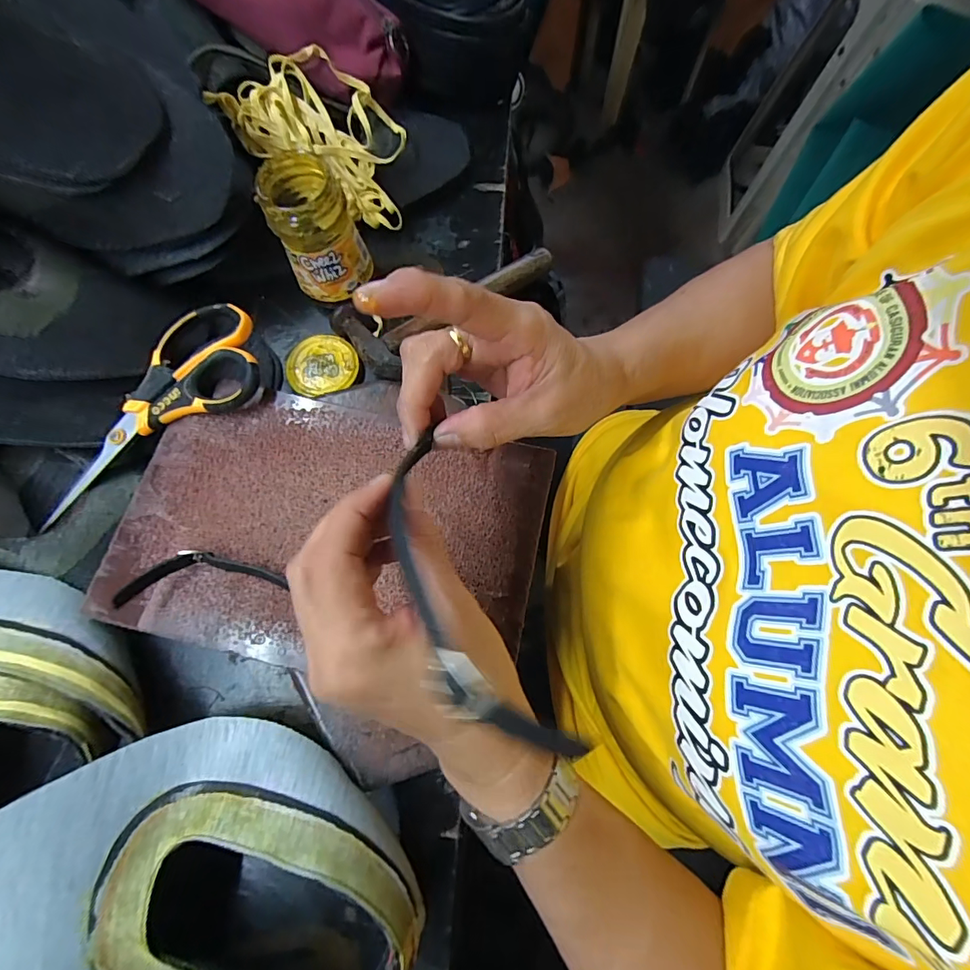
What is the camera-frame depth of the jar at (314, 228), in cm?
35.5
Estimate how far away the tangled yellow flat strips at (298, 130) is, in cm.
38.7
